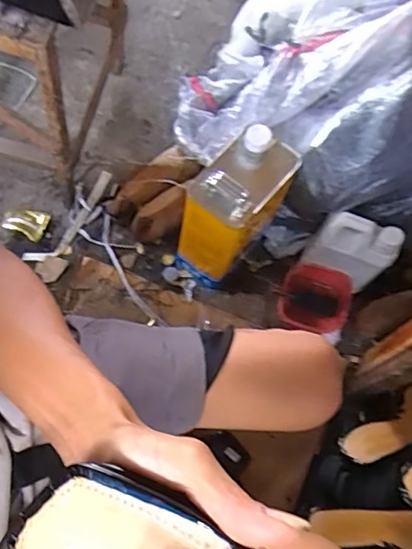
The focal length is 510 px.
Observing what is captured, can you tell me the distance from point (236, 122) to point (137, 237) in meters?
0.274

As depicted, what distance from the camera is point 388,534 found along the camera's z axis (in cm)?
74.9

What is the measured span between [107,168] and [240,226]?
42.1 cm

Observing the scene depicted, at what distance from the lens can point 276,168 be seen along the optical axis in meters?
0.906

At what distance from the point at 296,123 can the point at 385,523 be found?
2.128 ft

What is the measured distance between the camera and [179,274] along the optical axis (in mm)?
1041

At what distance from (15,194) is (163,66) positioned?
0.458 metres

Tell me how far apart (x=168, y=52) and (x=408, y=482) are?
3.488 ft

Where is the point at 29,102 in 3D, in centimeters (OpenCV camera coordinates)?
(-40.3, -36.9, 118.9)

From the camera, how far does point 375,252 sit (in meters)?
0.961

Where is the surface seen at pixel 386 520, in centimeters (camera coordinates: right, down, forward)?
(26.4, 37.1, 75.6)

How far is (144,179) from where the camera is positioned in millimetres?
1055

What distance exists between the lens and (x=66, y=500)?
225 mm

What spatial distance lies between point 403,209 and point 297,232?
0.181 meters

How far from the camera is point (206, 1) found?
54.39 inches

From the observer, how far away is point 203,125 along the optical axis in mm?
1109

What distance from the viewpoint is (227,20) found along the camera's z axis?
1353 millimetres

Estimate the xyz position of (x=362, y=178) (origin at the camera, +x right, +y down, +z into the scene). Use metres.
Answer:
(0.227, -0.131, 0.882)
